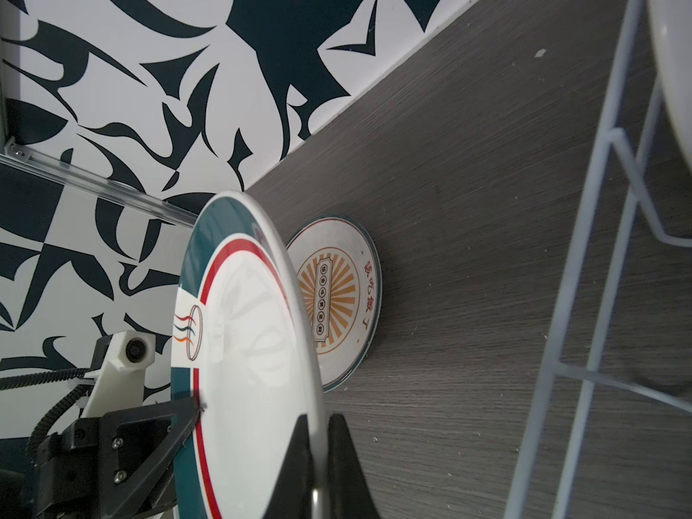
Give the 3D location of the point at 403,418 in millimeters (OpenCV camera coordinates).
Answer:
(50, 131, 260)

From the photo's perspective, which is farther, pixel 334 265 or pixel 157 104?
pixel 157 104

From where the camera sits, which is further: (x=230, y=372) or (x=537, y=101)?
(x=537, y=101)

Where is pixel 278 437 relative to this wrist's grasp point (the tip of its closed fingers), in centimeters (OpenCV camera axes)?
(-2.2, 2.6, 3.9)

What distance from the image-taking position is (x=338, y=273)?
0.34 m

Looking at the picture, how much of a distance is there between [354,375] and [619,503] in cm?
19.9

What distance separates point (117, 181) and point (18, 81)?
0.785ft

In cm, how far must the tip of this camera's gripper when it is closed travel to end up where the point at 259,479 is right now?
7.9

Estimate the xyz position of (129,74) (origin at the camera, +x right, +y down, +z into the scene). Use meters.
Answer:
(-0.326, -0.262, 0.414)

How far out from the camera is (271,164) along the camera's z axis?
593 mm

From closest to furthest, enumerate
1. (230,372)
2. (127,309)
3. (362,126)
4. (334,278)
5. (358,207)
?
1. (230,372)
2. (334,278)
3. (358,207)
4. (362,126)
5. (127,309)

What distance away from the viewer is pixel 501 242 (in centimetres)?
24.6

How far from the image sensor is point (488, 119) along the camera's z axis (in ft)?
0.92

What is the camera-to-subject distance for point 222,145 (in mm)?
547

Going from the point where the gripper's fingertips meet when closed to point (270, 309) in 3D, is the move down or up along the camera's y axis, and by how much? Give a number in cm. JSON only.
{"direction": "up", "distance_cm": 2.8}

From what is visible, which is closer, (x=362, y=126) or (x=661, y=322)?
(x=661, y=322)

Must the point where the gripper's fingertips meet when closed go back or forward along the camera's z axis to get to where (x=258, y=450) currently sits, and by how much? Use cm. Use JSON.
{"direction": "forward", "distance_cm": 5.2}

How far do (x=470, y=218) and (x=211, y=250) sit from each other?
0.709 ft

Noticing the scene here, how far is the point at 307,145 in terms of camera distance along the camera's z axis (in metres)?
0.48

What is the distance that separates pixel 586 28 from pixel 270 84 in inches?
14.60

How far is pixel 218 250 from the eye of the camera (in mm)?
175

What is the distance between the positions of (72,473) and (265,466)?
0.16 meters

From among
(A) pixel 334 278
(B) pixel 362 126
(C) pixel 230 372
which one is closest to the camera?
(C) pixel 230 372

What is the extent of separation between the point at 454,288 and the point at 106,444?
0.960ft

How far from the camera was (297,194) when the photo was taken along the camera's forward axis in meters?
0.47

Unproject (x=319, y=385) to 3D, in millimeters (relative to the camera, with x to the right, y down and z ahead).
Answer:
(-8, 33, 80)

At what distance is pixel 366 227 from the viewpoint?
0.35 metres
